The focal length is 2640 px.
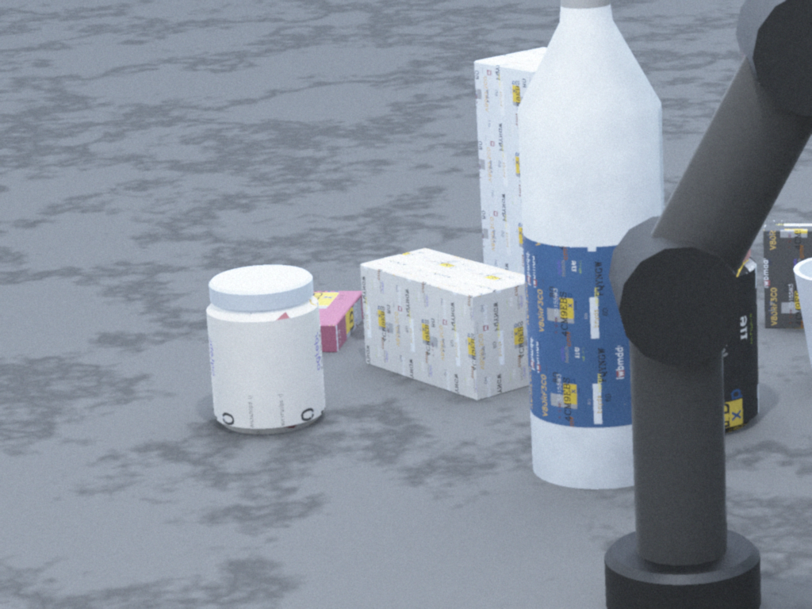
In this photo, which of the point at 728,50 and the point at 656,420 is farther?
the point at 728,50

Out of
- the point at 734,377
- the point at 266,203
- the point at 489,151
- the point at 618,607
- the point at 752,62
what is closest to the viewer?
the point at 752,62

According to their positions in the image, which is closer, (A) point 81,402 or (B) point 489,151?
(A) point 81,402

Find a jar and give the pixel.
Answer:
(265,350)

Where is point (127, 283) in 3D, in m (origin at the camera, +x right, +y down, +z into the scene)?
(-0.230, -0.017, 2.179)

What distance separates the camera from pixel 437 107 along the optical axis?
2.818 metres

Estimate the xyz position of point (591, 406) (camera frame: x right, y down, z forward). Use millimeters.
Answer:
(114, 63, 1622)

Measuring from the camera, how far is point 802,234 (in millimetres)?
1928

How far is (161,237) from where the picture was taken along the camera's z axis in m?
2.325

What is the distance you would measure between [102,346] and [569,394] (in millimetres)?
502

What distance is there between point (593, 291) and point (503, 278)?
0.243m

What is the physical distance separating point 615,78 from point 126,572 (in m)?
0.413

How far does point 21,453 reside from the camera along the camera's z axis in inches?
69.45

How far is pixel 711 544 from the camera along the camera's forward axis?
4.633 ft

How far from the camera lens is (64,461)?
5.724 feet

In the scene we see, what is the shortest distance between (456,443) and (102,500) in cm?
23.7

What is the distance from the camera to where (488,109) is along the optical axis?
2.024 metres

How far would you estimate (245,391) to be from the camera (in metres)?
1.765
